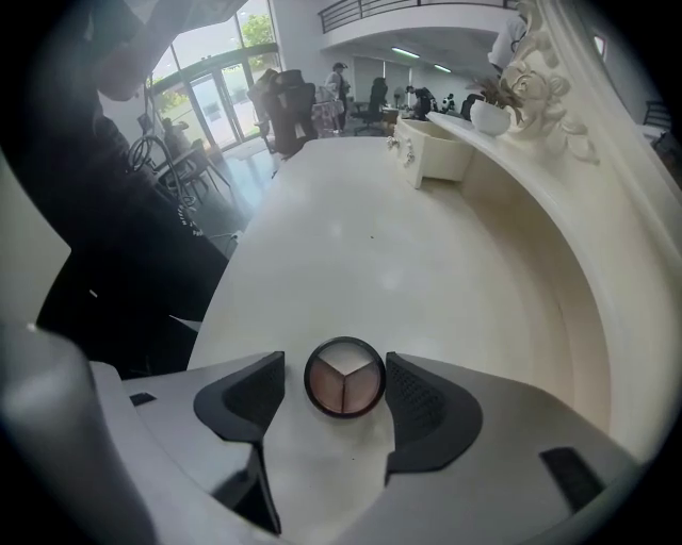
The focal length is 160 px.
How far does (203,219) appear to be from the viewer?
5.060 ft

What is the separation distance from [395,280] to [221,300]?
0.173 metres

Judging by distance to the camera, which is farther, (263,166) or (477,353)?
(263,166)

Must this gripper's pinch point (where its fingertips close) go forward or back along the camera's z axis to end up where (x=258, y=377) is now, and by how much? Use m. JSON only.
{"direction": "back", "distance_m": 0.043}

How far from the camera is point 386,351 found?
10.9 centimetres

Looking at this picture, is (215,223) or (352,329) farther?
(215,223)

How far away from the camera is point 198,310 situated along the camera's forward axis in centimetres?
26.9

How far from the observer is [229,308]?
0.138 meters

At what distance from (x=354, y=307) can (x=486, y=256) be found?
0.515ft

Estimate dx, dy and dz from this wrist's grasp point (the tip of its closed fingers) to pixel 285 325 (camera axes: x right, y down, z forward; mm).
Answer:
(-38, -10, 20)

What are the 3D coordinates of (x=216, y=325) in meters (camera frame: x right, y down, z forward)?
(-0.119, 0.050, 0.130)

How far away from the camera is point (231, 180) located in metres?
1.960

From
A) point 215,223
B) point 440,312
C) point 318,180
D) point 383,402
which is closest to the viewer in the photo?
point 383,402

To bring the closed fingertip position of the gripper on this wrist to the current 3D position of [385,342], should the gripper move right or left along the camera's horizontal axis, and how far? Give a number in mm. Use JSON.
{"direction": "right", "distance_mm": 41}

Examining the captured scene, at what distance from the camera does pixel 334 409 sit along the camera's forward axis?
7.9cm

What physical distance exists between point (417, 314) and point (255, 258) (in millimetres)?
172

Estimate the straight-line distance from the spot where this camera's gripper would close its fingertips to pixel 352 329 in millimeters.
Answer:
24

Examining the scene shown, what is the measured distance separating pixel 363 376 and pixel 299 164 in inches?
14.41

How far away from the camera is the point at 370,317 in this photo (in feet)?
0.406

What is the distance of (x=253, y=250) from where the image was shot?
0.570 ft

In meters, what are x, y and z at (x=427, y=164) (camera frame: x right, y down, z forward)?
(0.121, -0.151, 0.179)

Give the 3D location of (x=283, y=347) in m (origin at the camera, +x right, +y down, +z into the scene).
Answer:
(-0.044, 0.058, 0.117)

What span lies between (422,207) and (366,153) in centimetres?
20.3

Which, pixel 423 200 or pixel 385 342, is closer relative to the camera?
pixel 385 342

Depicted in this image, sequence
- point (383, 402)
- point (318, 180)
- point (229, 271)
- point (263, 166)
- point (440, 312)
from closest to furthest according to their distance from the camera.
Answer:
point (383, 402), point (440, 312), point (229, 271), point (318, 180), point (263, 166)

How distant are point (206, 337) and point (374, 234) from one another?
20.2 centimetres

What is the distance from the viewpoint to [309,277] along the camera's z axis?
0.486ft
